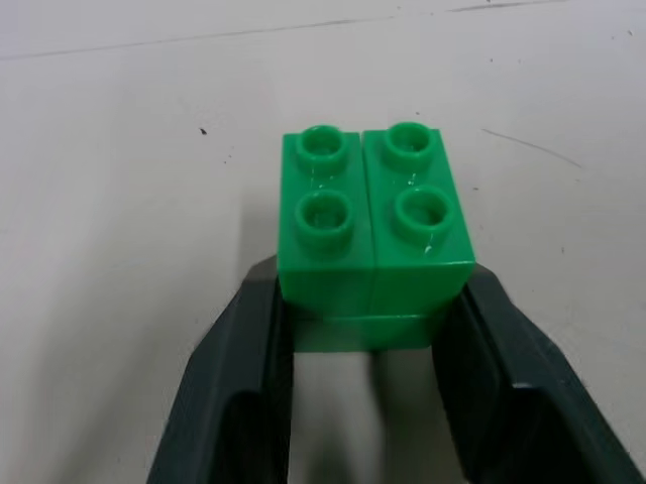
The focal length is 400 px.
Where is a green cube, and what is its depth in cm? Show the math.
Location: (378, 232)
Opposite edges: (278, 240), (468, 233)
Size in pixels = sqrt((468 - 278)^2 + (240 - 233)^2) = 190 px
Actual size: about 3.3 cm
Distance = focal length * actual size / size in pixels = 400 * 3.3 / 190 = 6.9 cm
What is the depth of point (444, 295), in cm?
7.3
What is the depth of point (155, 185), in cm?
12.6
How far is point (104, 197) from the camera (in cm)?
12.4
